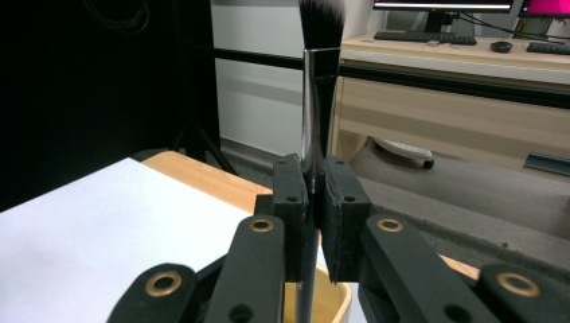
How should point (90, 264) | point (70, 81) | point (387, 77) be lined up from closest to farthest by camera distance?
point (90, 264) < point (387, 77) < point (70, 81)

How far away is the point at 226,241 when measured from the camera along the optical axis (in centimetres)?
41.6

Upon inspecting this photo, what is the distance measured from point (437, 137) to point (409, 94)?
225mm

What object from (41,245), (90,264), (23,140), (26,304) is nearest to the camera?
(26,304)

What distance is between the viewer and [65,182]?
4.126 feet

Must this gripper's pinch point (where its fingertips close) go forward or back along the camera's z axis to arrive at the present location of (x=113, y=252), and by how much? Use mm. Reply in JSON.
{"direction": "forward", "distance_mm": 284}

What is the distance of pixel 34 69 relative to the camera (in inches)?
41.86

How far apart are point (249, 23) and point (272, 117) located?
504 millimetres

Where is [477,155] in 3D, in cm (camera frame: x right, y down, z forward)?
(80.1, -2.3, 120.1)

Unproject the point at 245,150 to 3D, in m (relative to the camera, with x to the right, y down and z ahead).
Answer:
(-0.253, -0.071, 1.901)

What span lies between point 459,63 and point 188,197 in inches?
39.91

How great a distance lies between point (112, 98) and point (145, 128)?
22.8 cm

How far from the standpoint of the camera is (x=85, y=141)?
127.7cm

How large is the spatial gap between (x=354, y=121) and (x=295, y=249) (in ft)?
4.674

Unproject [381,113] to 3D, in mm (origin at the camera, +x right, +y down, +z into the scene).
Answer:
(448, -219, 1352)

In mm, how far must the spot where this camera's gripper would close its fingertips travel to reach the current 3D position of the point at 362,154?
1880

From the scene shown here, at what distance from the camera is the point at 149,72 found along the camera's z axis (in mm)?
1435

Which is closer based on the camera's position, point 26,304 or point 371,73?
point 26,304

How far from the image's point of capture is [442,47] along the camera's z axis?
1.180 m

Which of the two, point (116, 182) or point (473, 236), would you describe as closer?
point (116, 182)

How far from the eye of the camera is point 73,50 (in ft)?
3.780

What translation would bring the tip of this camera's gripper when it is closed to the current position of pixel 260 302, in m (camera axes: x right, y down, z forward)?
(-0.013, 0.017, -0.063)

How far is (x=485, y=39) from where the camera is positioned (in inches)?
52.95

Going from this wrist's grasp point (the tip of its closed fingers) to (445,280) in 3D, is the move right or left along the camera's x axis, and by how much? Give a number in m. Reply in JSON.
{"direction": "right", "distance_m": 0.020}

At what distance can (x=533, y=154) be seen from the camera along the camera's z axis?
42.77 inches

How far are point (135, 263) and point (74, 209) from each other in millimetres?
185

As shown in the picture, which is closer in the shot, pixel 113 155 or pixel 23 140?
pixel 23 140
